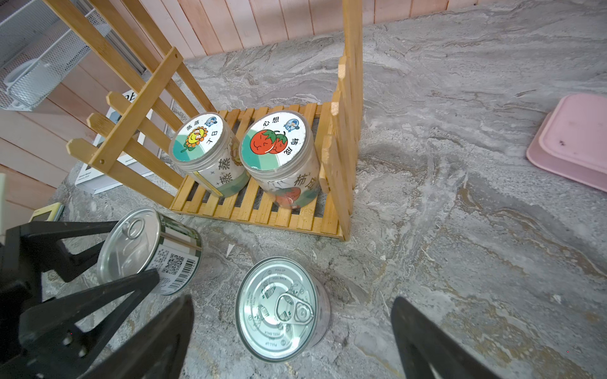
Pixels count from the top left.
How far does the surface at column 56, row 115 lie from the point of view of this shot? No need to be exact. I'd say 22 in.
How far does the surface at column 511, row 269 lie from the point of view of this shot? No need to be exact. I'd say 8 in.
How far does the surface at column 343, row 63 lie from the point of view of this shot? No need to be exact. I'd say 6 in.
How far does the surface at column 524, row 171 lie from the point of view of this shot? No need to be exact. I'd say 10 in.
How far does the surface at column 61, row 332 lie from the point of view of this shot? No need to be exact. I'd say 6 in.
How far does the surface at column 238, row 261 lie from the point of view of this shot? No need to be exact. I'd say 12 in.
